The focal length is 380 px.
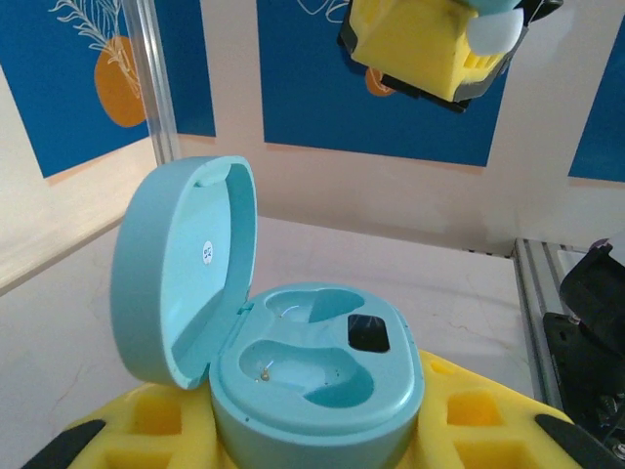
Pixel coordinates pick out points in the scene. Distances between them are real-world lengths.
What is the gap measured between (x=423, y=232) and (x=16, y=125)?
0.692 m

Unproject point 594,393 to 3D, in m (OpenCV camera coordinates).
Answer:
(0.288, 0.165, 0.390)

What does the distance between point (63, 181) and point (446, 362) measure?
0.725 metres

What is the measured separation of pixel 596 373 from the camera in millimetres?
382

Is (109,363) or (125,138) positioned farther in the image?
(125,138)

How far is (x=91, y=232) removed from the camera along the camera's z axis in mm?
705

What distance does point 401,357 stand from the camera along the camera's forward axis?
0.072m

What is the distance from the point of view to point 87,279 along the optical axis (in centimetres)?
58.2

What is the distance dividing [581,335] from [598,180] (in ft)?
1.091

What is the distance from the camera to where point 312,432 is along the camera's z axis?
0.055 meters

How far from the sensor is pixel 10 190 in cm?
55.8

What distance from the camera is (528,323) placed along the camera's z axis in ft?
1.646

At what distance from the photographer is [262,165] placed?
79.8cm

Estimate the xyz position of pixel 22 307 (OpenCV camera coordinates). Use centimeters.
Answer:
(-40.3, 10.4, 52.7)

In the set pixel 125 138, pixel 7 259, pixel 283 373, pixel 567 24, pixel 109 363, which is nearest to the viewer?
pixel 283 373

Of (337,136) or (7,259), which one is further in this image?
(337,136)

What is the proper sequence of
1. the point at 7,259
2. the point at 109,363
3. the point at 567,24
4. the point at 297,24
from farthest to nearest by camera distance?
the point at 297,24
the point at 7,259
the point at 567,24
the point at 109,363

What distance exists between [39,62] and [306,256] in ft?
1.644

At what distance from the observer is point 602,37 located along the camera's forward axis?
1.720 ft

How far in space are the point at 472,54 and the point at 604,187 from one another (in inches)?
25.97

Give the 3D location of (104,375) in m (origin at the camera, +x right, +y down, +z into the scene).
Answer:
(-0.236, 0.161, 0.428)

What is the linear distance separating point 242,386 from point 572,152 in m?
0.697

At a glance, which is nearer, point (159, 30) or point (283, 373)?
point (283, 373)
